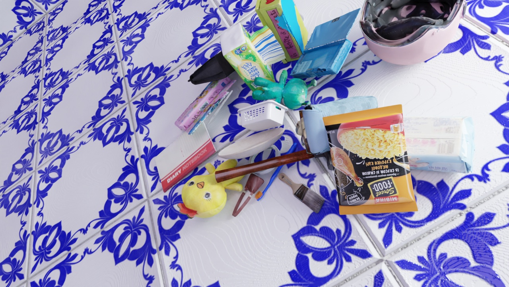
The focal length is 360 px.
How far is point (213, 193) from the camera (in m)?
0.92
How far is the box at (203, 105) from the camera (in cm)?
115.7
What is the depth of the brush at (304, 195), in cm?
88.4
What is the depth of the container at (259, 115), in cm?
100.9
